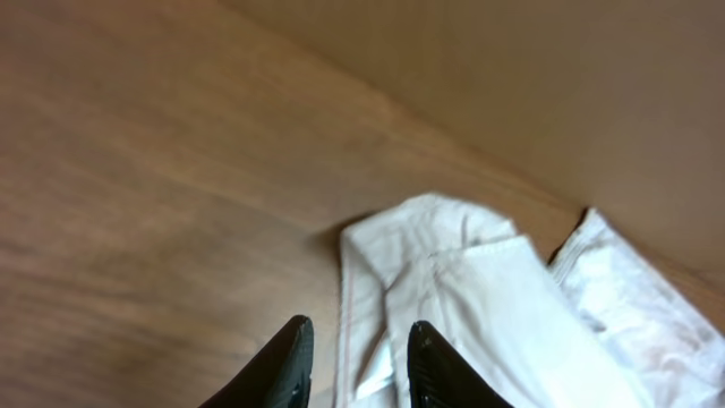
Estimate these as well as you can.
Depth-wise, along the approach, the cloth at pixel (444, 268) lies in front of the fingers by 0.195 m.
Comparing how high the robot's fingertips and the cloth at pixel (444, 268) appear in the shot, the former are lower.
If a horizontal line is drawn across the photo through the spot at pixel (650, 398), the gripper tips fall above it.
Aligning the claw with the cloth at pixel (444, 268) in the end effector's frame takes 0.071 m to the right and 0.119 m down.
